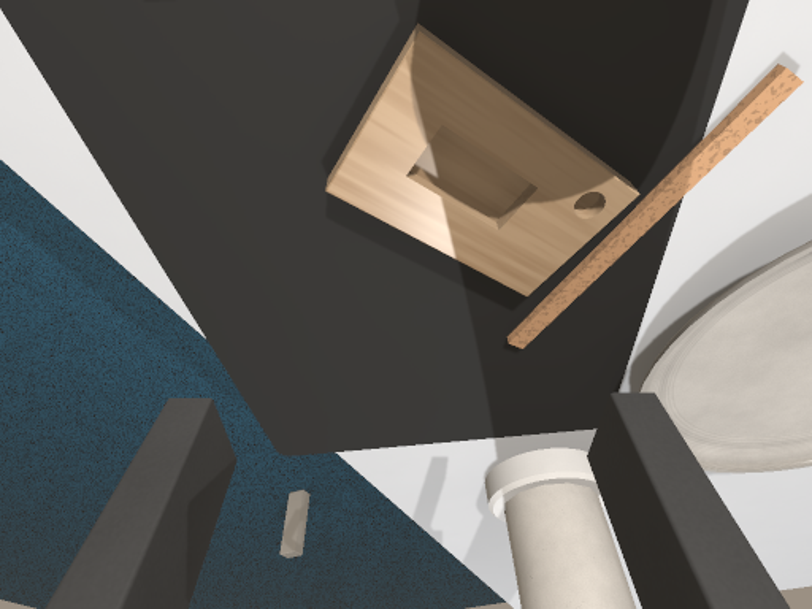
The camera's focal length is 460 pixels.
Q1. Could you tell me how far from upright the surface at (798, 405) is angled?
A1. 90°

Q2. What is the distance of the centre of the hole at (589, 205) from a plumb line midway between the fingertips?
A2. 7.1 cm

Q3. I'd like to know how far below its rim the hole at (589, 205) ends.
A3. 0.6 cm

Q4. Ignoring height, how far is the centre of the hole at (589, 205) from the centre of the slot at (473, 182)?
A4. 4.7 cm

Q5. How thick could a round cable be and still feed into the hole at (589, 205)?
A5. 1.2 cm

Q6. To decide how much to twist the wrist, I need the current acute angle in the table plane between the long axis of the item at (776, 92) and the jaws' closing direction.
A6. 61°

